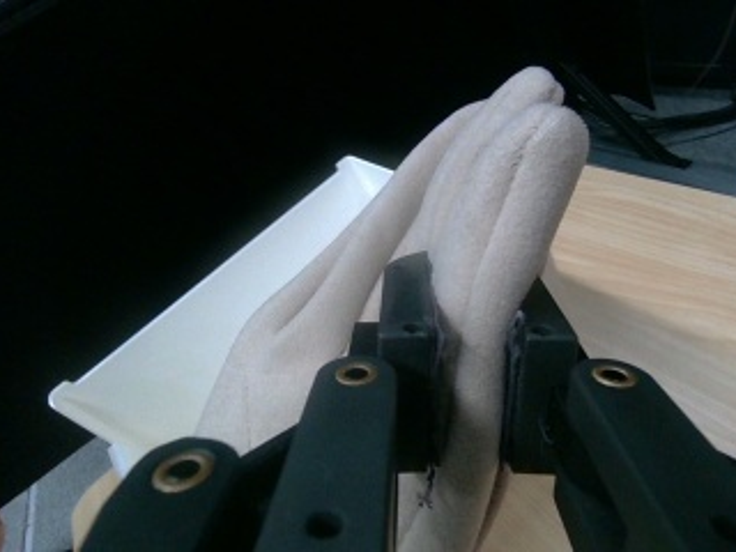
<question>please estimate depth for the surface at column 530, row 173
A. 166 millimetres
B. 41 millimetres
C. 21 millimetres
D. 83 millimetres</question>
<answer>D.</answer>
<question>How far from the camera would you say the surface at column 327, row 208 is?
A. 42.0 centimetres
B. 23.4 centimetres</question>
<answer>A.</answer>
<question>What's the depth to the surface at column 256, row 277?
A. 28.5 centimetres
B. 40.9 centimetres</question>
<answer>B.</answer>
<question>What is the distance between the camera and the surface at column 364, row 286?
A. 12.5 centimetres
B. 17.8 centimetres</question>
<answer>A.</answer>
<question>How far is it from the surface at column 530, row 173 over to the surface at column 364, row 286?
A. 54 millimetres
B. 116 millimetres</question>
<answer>A.</answer>
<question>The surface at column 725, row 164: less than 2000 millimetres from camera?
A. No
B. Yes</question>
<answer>B.</answer>
